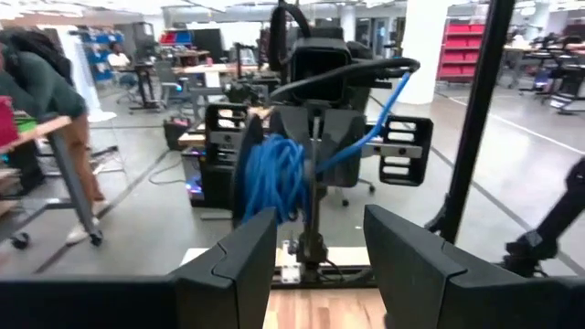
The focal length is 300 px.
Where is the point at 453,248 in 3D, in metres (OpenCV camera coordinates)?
(0.039, 0.020, 0.071)

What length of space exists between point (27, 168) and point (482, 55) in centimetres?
375.0

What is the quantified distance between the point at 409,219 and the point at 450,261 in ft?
8.532

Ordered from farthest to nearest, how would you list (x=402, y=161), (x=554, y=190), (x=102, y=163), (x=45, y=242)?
(x=102, y=163) > (x=554, y=190) > (x=45, y=242) > (x=402, y=161)

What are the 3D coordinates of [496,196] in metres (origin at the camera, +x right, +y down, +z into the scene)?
(1.880, 0.278, 2.721)

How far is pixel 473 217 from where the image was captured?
2436mm

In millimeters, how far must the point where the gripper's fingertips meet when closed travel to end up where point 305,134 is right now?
105

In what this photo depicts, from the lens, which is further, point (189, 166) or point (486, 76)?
point (189, 166)

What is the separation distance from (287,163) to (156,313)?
0.362ft

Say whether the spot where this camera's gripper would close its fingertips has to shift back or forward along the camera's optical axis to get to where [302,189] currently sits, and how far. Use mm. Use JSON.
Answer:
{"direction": "forward", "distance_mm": 31}

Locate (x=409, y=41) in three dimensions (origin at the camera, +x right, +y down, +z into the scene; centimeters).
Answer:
(183.9, -201.1, 471.2)

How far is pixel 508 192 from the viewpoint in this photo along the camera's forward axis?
2.787m

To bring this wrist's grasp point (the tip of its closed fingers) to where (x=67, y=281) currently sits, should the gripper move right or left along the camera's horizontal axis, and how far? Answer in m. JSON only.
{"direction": "left", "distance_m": 0.038}

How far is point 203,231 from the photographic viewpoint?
91.47 inches

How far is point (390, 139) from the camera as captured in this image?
0.803ft

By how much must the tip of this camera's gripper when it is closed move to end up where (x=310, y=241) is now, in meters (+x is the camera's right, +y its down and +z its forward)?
(0.032, 0.176, 0.663)

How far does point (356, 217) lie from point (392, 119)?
235.9cm

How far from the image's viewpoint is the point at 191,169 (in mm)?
2555

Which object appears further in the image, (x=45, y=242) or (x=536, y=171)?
(x=536, y=171)

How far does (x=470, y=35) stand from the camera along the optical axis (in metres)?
5.050

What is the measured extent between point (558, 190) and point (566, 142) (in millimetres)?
1451

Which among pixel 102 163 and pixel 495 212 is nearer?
pixel 495 212

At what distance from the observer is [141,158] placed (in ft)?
12.035

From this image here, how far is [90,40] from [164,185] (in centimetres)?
384.5

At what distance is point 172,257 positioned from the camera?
2.054 meters

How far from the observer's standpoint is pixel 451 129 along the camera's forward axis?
438.2cm

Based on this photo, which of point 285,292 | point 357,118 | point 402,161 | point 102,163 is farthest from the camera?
point 102,163
